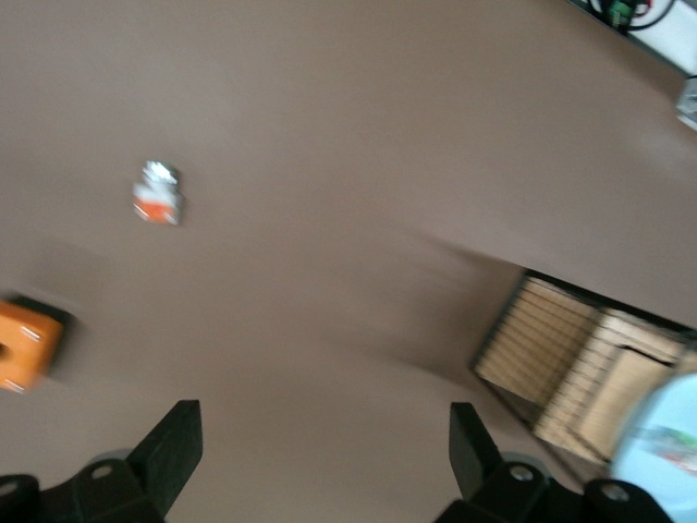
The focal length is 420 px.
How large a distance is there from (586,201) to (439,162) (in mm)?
210

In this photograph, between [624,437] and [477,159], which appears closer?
[624,437]

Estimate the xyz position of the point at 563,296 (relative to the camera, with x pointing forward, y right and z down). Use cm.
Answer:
(48.5, 24.4, 3.5)

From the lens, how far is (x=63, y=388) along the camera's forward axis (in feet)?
1.730

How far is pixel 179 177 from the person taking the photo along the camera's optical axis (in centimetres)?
49.5

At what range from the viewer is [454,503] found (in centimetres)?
8.6

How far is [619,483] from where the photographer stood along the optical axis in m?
0.097

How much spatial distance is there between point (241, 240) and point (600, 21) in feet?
1.713

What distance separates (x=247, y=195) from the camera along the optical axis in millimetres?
508

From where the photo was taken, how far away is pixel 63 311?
0.509m

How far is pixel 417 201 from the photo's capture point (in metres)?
0.533

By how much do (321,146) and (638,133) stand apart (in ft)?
1.369

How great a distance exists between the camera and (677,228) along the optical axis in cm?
58.2

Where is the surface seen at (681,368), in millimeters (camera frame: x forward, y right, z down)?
(431, 339, 106)

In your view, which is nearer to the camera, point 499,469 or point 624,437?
point 499,469

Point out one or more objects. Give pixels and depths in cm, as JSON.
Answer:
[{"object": "plate", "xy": [667, 405], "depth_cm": 43.6}, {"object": "orange block", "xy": [24, 344], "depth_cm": 45.5}]

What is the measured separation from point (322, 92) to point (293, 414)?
41.4 centimetres
